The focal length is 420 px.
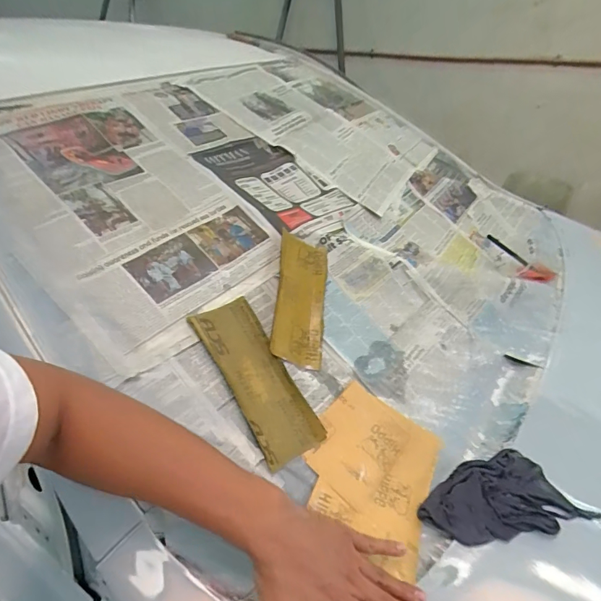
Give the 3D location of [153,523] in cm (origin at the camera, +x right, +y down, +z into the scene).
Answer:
(-15.9, 24.0, 45.5)

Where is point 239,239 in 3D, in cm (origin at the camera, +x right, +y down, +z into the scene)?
(-9.6, -9.6, 66.8)

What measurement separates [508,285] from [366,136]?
1.637 ft

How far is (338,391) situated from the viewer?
1.988 feet

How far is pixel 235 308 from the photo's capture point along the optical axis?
1.986ft

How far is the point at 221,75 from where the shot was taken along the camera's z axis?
989mm

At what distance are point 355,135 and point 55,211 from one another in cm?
71.3

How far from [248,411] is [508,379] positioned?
472 millimetres

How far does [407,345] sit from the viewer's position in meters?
0.702

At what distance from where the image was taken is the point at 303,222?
730 millimetres

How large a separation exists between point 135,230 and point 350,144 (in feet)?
1.898

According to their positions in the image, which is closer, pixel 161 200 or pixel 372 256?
pixel 161 200

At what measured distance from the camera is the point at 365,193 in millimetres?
910

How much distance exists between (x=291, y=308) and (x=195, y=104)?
19.56 inches

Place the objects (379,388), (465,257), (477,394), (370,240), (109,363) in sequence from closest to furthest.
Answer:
(109,363) → (379,388) → (477,394) → (370,240) → (465,257)

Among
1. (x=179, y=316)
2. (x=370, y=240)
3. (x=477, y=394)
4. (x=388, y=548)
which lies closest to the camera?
(x=388, y=548)

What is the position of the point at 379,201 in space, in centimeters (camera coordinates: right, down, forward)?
(17.4, -21.7, 92.4)

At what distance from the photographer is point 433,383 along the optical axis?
0.680 metres

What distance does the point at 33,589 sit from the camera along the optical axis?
0.507 meters

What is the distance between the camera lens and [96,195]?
0.628 m

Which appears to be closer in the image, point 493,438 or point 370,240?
point 493,438

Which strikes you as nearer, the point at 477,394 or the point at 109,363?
the point at 109,363

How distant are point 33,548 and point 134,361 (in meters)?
0.259
